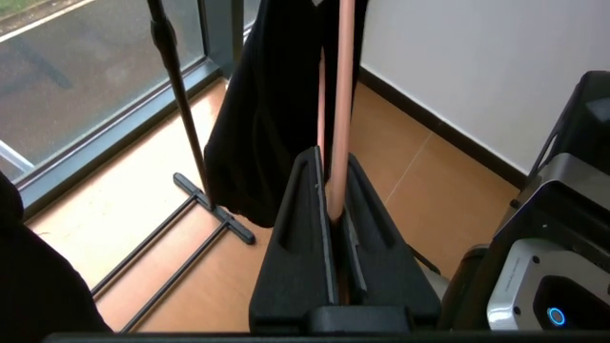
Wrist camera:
<question>Is the point at 235,50 further back in the scene than the point at 482,312? Reply YES or NO.</question>
<answer>YES</answer>
<question>dist the point at 482,312 to the point at 235,50 (mm)? Tell me briefly.</question>
<answer>~1293 mm</answer>
